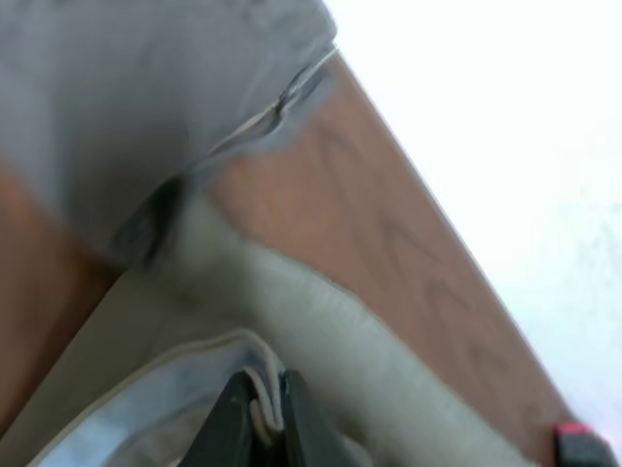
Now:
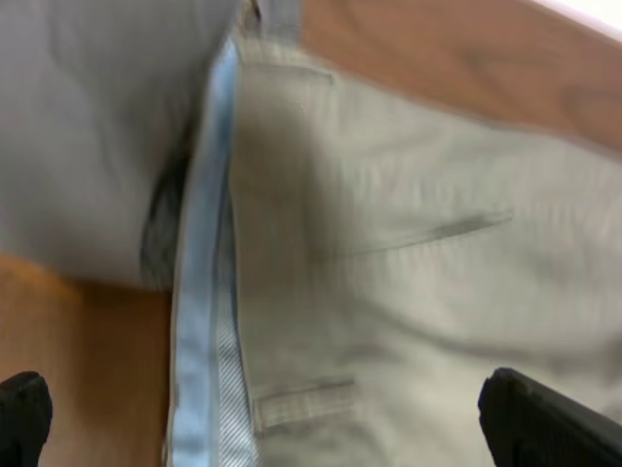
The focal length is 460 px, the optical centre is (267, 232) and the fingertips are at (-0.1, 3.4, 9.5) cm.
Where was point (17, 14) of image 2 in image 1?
[123, 20]
